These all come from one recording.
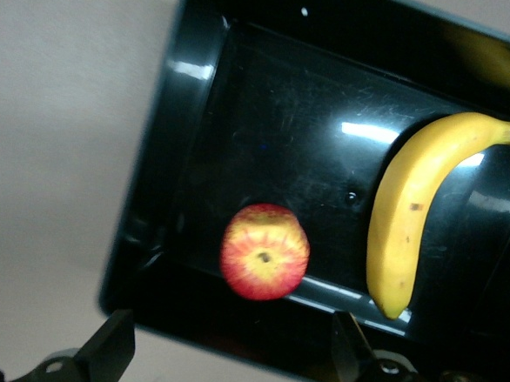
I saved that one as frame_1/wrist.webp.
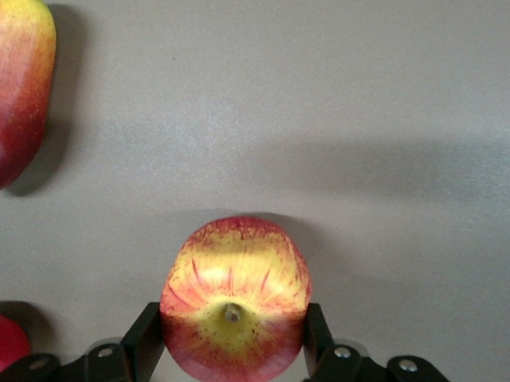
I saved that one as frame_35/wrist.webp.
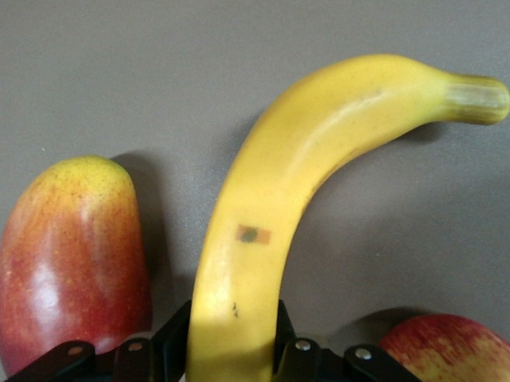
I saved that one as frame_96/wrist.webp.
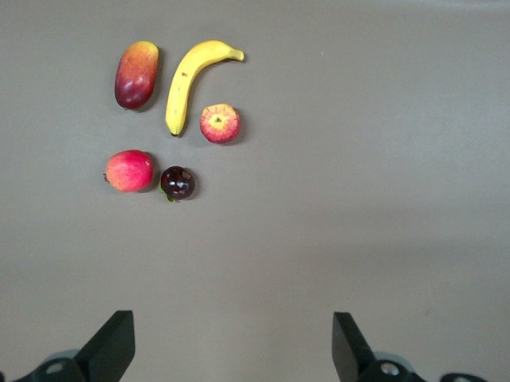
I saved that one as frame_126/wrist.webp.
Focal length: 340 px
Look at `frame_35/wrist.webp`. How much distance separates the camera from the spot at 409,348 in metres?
0.193 meters.
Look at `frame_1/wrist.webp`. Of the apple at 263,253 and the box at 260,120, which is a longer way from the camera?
I'd go with the box.
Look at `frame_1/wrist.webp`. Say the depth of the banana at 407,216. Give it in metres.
It's roughly 0.263 meters from the lens.
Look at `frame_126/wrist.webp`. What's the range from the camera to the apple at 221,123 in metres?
Depth: 0.570 meters.
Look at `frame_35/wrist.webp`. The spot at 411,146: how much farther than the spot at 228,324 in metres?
The spot at 411,146 sits 0.046 meters further back.
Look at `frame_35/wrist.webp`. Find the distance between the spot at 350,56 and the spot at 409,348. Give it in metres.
About 0.169 meters, straight-line.
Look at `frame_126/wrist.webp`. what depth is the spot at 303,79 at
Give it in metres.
It's about 0.623 meters away.
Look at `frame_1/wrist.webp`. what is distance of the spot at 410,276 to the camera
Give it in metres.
Looks like 0.273 meters.
